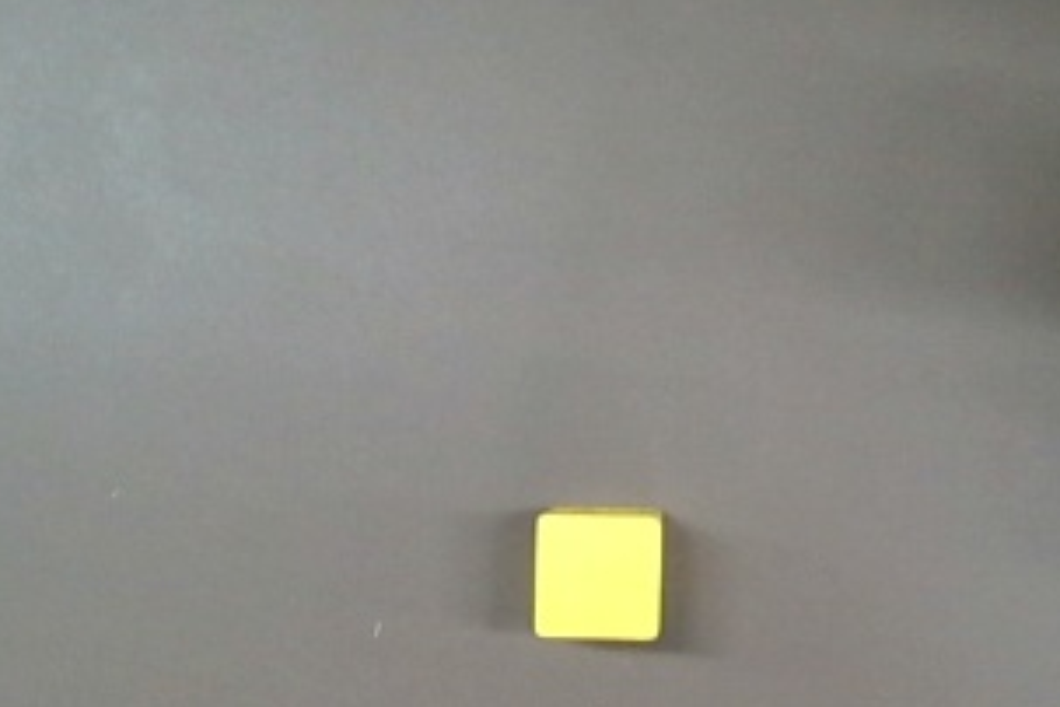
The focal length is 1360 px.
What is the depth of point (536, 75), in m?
0.578
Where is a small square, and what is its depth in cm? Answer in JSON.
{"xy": [599, 558], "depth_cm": 53.9}
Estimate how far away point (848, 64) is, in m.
0.570
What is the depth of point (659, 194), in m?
0.579
